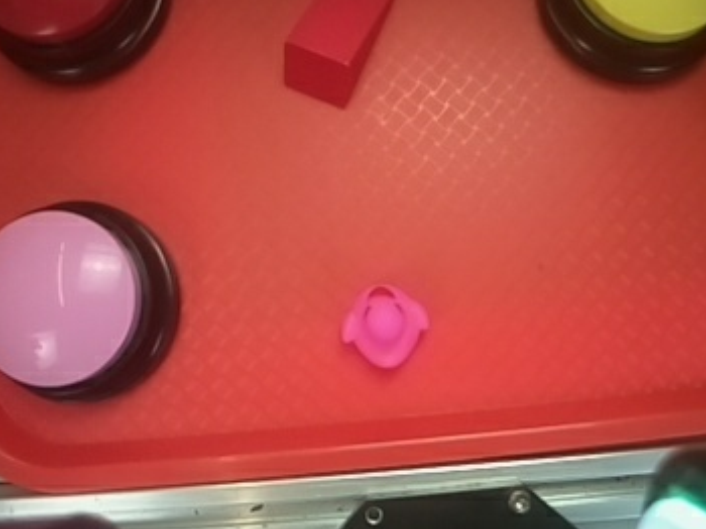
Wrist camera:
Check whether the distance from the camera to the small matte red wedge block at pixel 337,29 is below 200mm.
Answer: no
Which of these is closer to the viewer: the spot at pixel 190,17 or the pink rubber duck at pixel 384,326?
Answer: the pink rubber duck at pixel 384,326
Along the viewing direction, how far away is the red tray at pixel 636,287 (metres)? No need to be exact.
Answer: 0.28m
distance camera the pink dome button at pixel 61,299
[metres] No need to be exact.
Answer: 0.26m
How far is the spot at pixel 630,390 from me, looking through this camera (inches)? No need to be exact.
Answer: 11in
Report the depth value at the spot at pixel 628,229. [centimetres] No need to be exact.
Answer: 28cm
